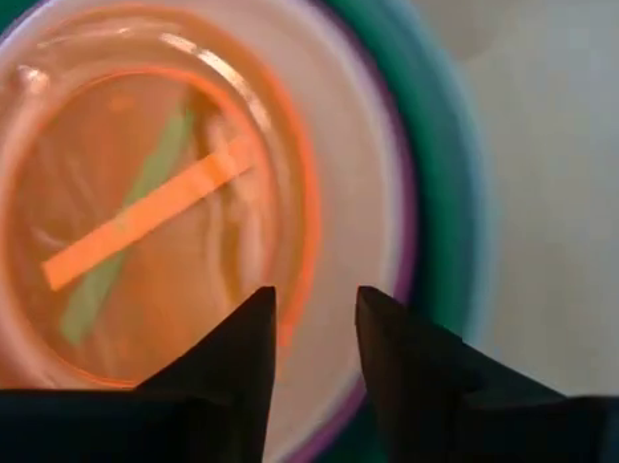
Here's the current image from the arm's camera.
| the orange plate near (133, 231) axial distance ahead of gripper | 2 inches |
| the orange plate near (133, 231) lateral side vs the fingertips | Left |
